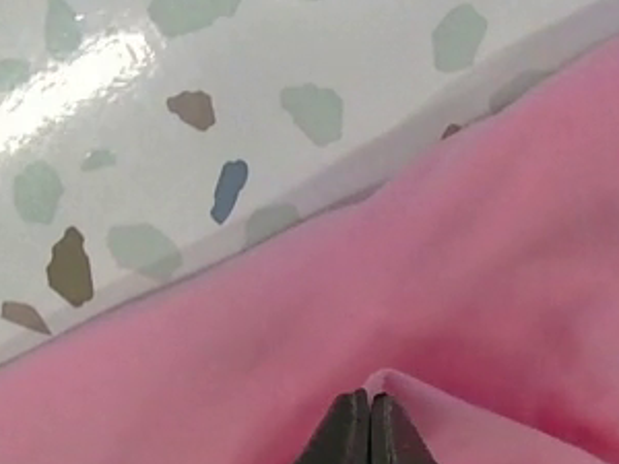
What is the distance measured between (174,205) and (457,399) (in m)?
0.081

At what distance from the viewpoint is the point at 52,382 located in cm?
20.5

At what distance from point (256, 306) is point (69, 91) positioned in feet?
0.212

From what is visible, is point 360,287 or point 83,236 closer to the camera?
point 360,287

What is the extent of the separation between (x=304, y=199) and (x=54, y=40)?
2.56 inches

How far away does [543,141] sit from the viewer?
0.164 m

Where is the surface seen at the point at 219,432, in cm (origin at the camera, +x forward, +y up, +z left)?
(20.0, -5.0, 2.2)

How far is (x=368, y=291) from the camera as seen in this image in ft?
0.588

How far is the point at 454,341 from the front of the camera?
18.1 cm

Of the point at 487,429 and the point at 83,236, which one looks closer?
the point at 487,429

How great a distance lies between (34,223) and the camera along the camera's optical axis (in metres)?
0.204

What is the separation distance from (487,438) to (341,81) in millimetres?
87

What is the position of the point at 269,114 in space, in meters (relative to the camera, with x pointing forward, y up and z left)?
(0.187, 0.026, 0.009)

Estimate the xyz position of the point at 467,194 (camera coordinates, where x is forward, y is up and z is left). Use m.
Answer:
(0.169, 0.008, -0.033)

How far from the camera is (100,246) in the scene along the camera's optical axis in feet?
0.668

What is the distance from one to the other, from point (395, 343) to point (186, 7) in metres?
0.086

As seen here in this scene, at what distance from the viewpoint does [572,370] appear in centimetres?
18.0

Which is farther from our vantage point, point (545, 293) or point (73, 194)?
point (73, 194)

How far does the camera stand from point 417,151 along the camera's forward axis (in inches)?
7.27

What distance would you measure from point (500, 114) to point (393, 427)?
0.075 metres

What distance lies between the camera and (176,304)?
19.3cm
